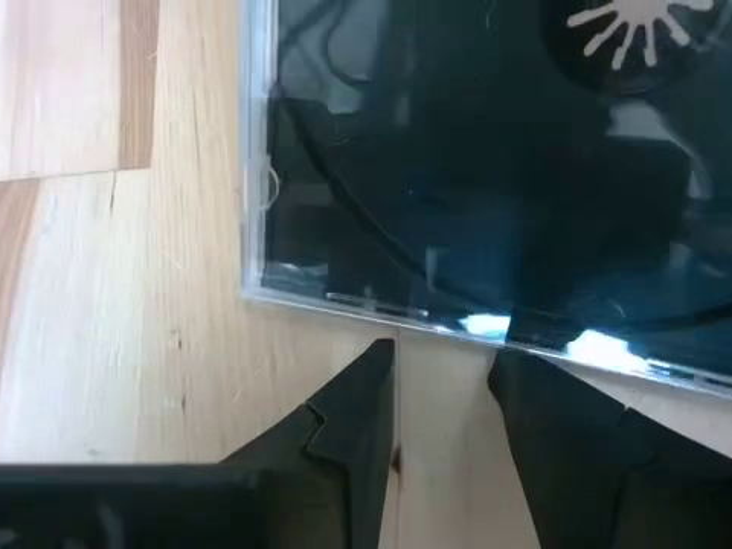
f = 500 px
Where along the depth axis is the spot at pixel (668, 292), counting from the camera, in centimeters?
10.1 centimeters
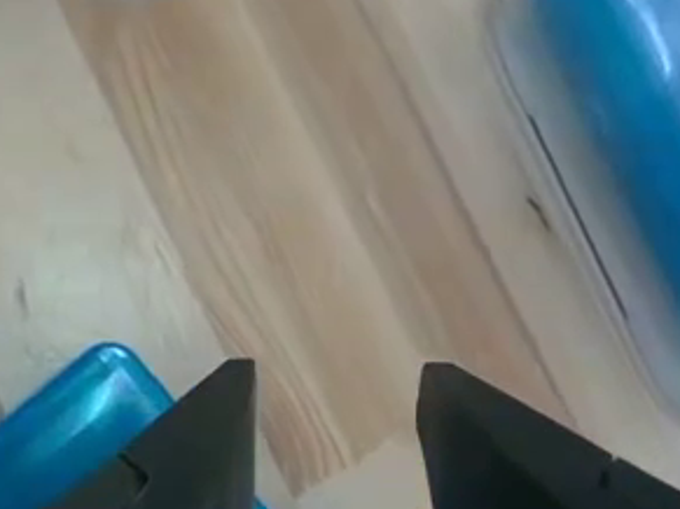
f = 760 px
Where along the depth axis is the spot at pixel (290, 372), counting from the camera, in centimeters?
16.0 centimeters
